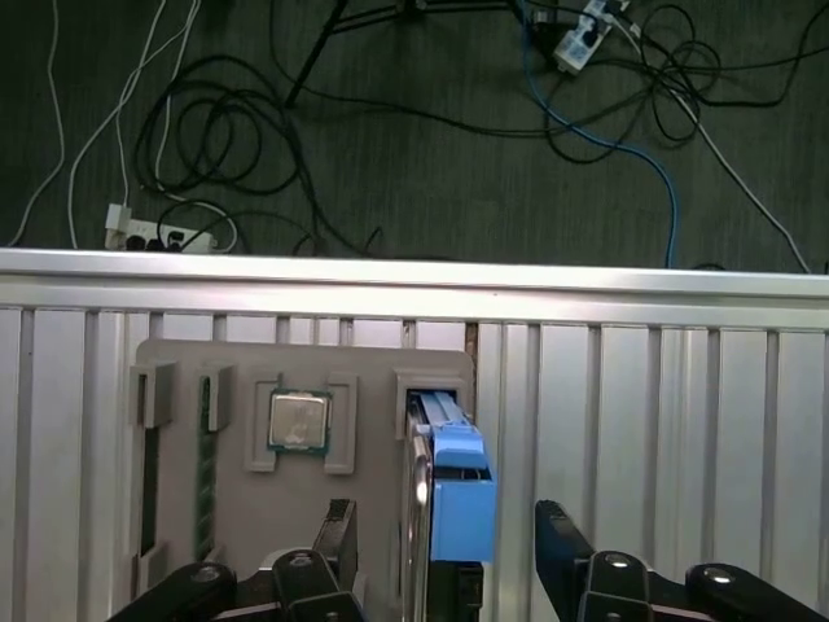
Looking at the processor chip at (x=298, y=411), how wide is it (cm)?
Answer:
about 3.5 cm
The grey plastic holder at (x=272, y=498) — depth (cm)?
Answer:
about 31.4 cm
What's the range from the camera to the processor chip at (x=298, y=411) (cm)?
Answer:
about 30.4 cm
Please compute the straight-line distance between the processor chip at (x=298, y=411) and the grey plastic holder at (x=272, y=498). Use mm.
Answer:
about 59 mm
